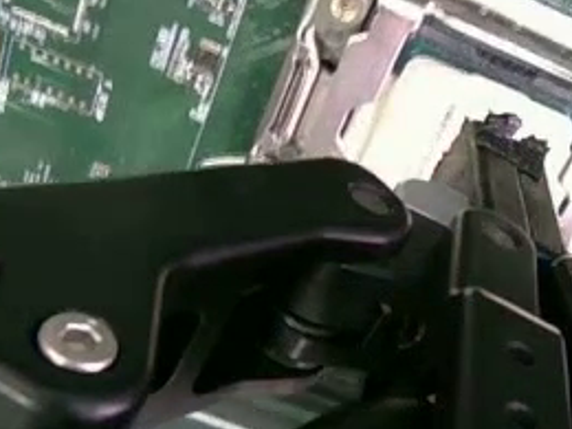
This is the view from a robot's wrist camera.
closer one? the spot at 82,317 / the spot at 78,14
the spot at 82,317
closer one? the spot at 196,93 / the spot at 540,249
the spot at 540,249
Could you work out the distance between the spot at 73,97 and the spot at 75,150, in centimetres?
1.3 centimeters
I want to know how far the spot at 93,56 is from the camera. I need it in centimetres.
19.2 centimeters
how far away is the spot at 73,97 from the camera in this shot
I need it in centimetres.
19.8 centimeters
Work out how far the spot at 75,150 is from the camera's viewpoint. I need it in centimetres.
20.5 centimeters
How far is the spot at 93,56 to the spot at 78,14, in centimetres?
0.9 centimeters
